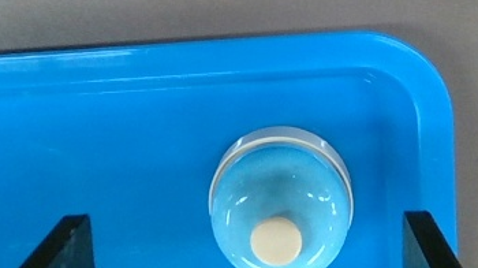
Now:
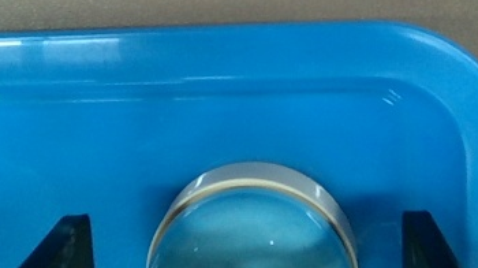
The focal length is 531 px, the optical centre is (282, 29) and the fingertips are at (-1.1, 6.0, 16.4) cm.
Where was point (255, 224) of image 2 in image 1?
[282, 166]
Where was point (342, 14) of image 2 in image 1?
[335, 23]
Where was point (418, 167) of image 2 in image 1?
[389, 126]
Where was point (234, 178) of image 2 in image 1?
[264, 137]
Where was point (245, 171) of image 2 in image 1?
[271, 132]
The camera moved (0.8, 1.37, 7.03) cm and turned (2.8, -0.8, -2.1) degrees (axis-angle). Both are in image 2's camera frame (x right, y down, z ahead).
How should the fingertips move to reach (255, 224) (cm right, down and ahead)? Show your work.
Same point in image 1: (282, 166)
Lens distortion: small
Corrected for the turn = (282, 166) rotated by (-2.8, 0.8, 2.1) degrees = (284, 194)
Disparity in y = 194 - 224 = -30 px
Pixels from centre = 194 - 29 = 165 px
Depth = (focal length · move down - pixels from centre · move ahead) / disparity = (531 · 1.37 - 165 · 7.03) / (-30) = (727.47 - 1159.95) / (-30) = -432.48 / (-30) = 14.4 cm
Right of the camera = (x - centre x) · depth / focal length = (255 - 282) · 14.4 / 531 = -0.7 cm
Down from the camera = (y - centre y) · depth / focal length = (224 - 29) · 14.4 / 531 = 5.3 cm
From the fingertips = (right, down, depth) - fingertips = (-0.7, 5.3, 14.4) - (-1.1, 6.0, 16.4) = (0.4, -0.7, -2.0) cm
Between the fingers? yes
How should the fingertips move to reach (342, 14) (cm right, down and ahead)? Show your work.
Same point in image 1: (335, 23)
Lens distortion: small
Corrected for the turn = (335, 23) rotated by (-2.8, 0.8, 2.1) degrees = (342, 51)
Disparity in y = 51 - 14 = 37 px
Pixels from centre = 51 - 29 = 22 px
Depth = (focal length · move down - pixels from centre · move ahead) / disparity = (531 · 1.37 - 22 · 7.03) / 37 = (727.47 - 154.66) / 37 = 572.81 / 37 = 15.5 cm
Right of the camera = (x - centre x) · depth / focal length = (342 - 282) · 15.5 / 531 = 1.8 cm
Down from the camera = (y - centre y) · depth / focal length = (14 - 29) · 15.5 / 531 = -0.4 cm
From the fingertips = (right, down, depth) - fingertips = (1.8, -0.4, 15.5) - (-1.1, 6.0, 16.4) = (2.9, -6.4, -0.9) cm
Between the fingers? no
